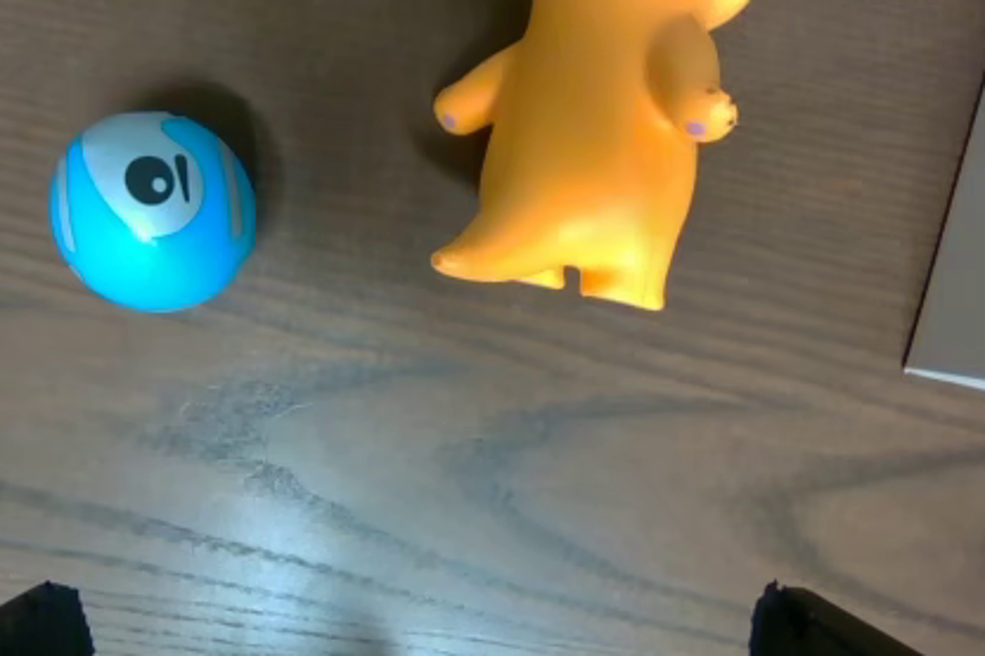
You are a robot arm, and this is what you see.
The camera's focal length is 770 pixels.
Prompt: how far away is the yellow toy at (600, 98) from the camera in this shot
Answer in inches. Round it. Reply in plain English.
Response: Looking through the camera, the yellow toy at (600, 98) is about 8 in away.

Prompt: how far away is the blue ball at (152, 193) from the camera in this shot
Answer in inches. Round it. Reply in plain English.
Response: Looking through the camera, the blue ball at (152, 193) is about 8 in away.

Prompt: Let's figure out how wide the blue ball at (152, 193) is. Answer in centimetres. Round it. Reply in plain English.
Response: A gripper closing on the blue ball at (152, 193) needs an opening of about 6 cm.

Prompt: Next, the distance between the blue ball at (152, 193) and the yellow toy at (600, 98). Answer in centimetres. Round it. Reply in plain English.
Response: The 3D distance between the blue ball at (152, 193) and the yellow toy at (600, 98) comes to 12 cm.

